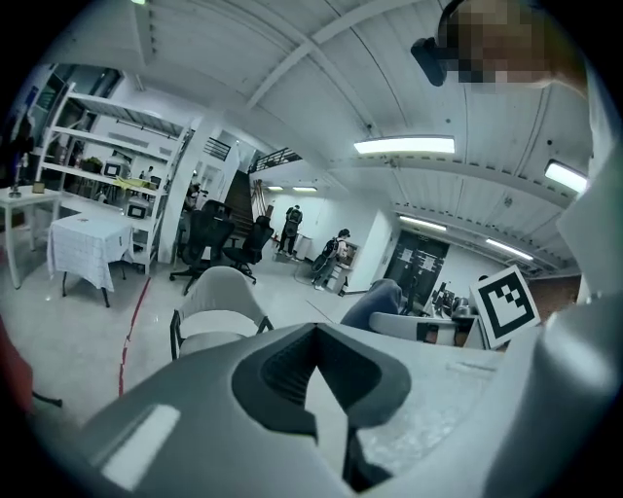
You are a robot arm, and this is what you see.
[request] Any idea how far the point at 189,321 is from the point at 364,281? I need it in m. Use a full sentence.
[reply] A string stretched from the point at 189,321 to the point at 364,281 would measure 4.022 m.
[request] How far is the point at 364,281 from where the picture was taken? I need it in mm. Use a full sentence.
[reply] Looking through the camera, the point at 364,281 is about 4086 mm away.
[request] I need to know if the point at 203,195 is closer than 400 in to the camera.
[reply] yep
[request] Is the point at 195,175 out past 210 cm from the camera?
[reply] yep
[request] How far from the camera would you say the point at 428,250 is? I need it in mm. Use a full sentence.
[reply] The distance between the lens and the point at 428,250 is 4236 mm.
